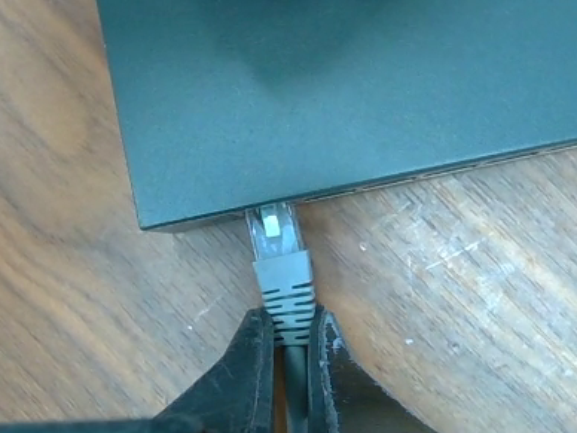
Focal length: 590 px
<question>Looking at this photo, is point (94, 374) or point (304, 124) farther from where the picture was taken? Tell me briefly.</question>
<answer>My answer is point (94, 374).</answer>
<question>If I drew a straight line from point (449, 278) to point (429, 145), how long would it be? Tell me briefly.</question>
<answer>About 41 mm apart.</answer>
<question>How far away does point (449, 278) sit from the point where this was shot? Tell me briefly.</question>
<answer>I'd estimate 149 mm.</answer>
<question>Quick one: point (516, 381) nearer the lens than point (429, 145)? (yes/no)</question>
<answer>no</answer>
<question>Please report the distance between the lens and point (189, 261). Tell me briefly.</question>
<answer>Approximately 155 mm.</answer>
